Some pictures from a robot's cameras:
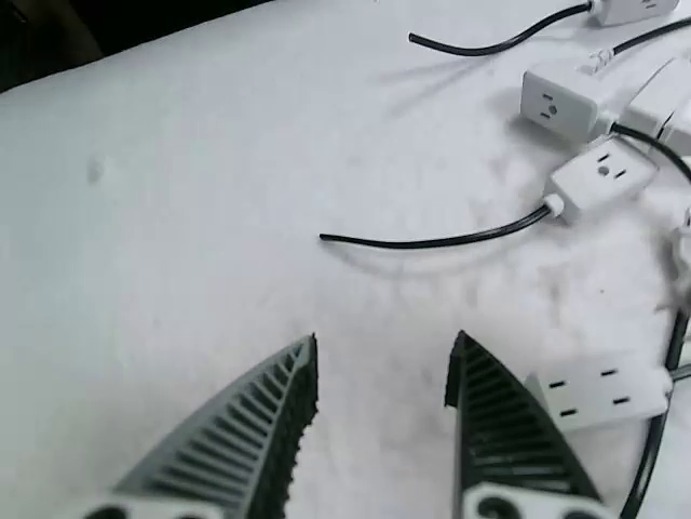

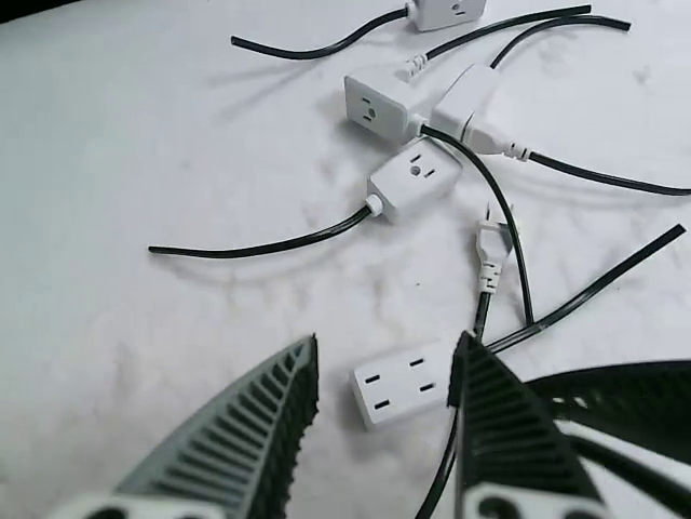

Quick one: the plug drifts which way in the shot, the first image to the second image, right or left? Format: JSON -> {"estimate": "left"}
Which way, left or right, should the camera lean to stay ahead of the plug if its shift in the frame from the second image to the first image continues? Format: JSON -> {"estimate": "right"}
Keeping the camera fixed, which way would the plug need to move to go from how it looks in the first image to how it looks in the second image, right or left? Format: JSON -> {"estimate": "left"}
